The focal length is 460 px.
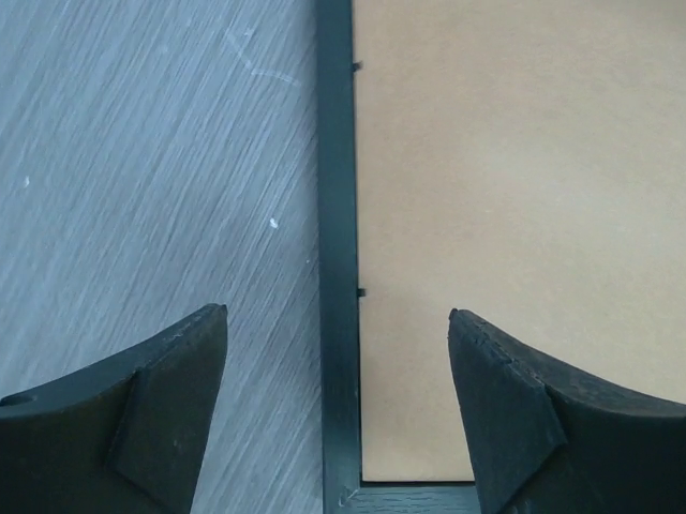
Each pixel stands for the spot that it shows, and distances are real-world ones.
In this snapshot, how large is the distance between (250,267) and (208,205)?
42 mm

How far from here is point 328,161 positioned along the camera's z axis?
242 mm

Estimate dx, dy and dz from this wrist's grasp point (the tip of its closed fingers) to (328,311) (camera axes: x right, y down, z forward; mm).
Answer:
(-5, 8, 84)

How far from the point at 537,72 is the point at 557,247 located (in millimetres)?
93

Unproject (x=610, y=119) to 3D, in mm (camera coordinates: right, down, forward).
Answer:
(138, -71, 238)

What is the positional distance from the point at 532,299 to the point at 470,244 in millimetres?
41

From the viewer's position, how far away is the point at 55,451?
0.061m

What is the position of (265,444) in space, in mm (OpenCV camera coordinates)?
(-42, 102, 249)

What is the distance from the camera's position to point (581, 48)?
0.242m

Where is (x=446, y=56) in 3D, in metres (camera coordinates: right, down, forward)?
(0.055, -0.107, 0.245)

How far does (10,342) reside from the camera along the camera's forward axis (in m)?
0.258

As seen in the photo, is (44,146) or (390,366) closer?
(390,366)

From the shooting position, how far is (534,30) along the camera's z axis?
0.244m

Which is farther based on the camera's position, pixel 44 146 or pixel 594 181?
pixel 44 146

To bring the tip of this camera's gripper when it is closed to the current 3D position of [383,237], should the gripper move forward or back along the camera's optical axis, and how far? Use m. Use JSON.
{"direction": "forward", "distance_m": 0.091}

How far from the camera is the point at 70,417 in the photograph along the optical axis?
64 mm

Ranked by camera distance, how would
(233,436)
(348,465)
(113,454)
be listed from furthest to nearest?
(233,436)
(348,465)
(113,454)

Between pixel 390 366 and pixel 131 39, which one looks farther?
pixel 131 39

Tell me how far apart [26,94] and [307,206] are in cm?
17.6

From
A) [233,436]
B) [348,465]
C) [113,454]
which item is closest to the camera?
[113,454]

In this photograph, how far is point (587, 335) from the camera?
22.9cm

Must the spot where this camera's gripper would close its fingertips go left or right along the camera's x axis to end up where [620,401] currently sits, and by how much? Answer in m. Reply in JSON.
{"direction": "right", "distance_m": 0.046}

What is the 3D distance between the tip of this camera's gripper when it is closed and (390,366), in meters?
0.096

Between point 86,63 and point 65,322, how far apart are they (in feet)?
0.488

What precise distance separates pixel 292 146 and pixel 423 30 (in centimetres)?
9.4

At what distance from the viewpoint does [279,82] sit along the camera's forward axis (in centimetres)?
26.0

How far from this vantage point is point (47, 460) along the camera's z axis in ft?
0.194
